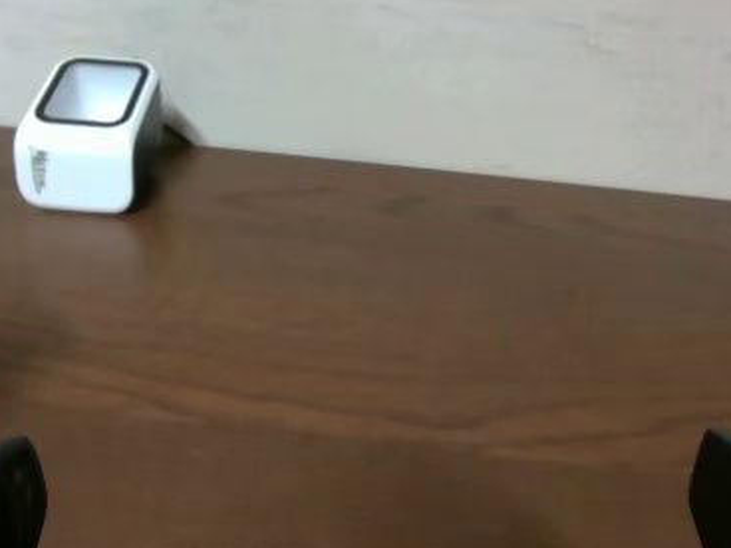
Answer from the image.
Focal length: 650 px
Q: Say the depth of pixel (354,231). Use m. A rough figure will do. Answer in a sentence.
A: The distance from the camera to pixel (354,231) is 0.49 m.
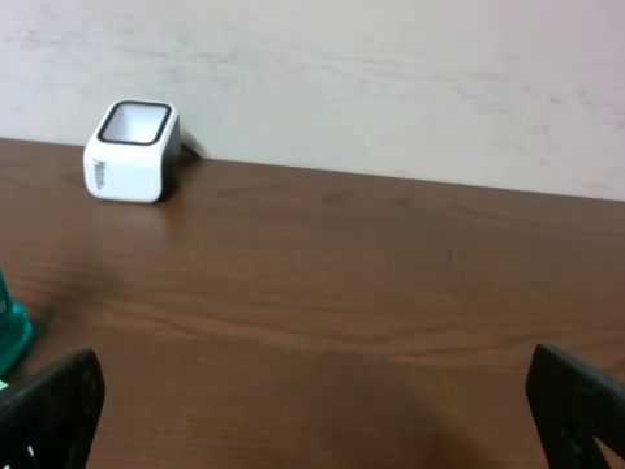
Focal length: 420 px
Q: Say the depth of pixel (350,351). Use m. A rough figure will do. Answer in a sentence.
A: The distance from the camera to pixel (350,351) is 0.32 m.
